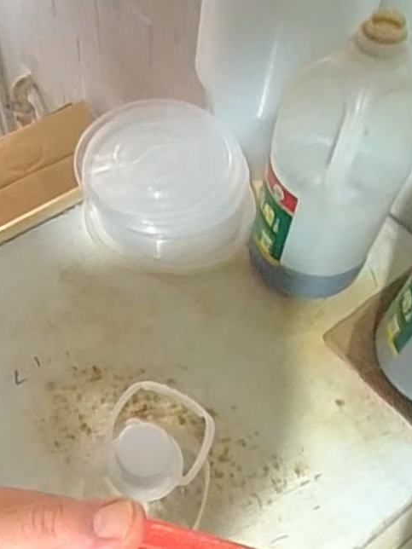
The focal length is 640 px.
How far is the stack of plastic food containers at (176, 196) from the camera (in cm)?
66.0
